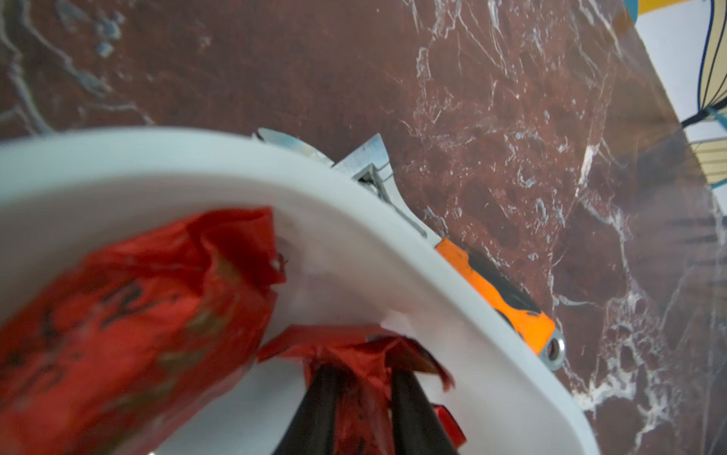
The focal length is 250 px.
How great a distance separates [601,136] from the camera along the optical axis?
0.21 m

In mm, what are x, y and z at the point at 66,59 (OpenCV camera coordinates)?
(-91, -48, 78)

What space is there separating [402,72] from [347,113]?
3.9 cm

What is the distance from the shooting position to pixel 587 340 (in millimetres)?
187

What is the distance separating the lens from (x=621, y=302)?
0.21 metres

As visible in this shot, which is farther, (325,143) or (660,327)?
(660,327)

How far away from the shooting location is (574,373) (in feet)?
0.59

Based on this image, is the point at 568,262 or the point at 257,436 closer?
the point at 257,436

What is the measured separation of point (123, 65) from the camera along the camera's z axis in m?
0.08

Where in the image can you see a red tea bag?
[346,350]

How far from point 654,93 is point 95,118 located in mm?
424

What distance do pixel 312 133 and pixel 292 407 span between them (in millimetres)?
103

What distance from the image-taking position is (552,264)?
17.3 centimetres

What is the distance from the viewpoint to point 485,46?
0.15 metres

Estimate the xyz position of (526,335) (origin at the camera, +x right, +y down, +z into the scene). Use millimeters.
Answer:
(89, 55, 138)

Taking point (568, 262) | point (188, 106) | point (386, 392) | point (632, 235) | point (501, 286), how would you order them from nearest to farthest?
1. point (386, 392)
2. point (188, 106)
3. point (501, 286)
4. point (568, 262)
5. point (632, 235)

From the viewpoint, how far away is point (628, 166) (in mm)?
223
